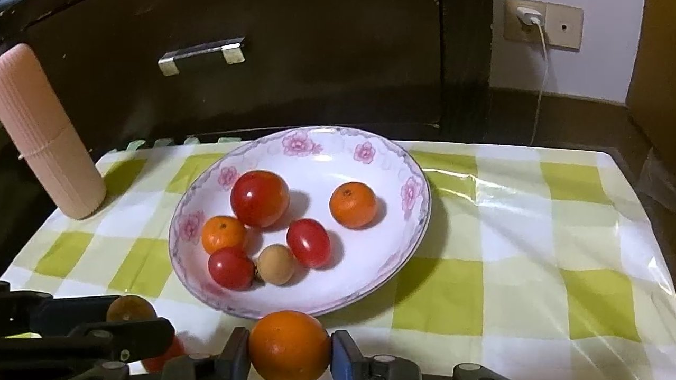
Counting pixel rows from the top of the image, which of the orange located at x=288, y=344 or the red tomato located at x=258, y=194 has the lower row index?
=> The red tomato.
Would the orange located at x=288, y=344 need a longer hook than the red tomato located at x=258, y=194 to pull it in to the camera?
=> No.
